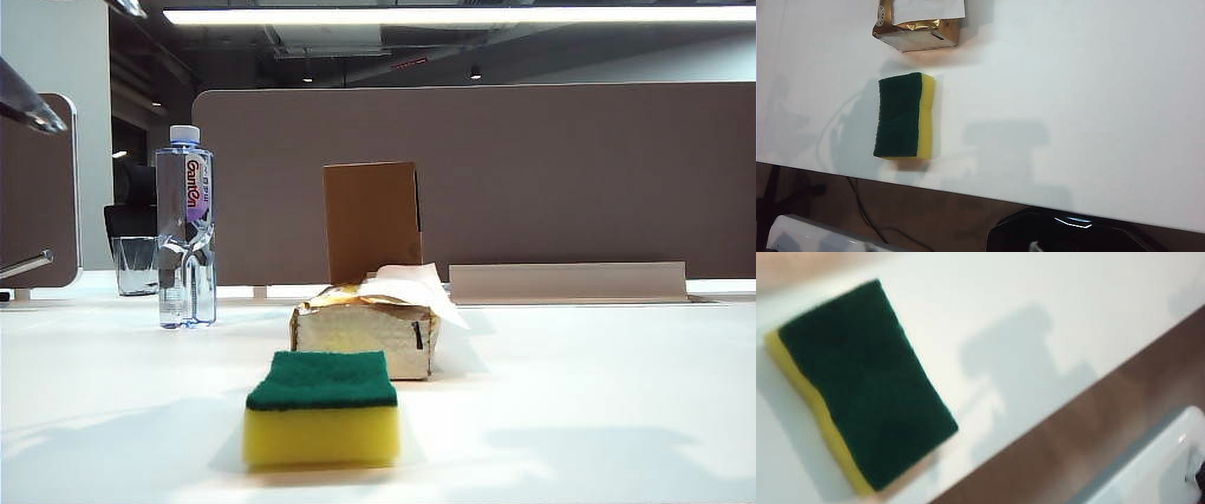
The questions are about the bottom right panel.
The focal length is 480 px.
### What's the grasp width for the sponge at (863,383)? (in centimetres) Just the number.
6.9

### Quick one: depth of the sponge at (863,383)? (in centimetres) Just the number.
26.7

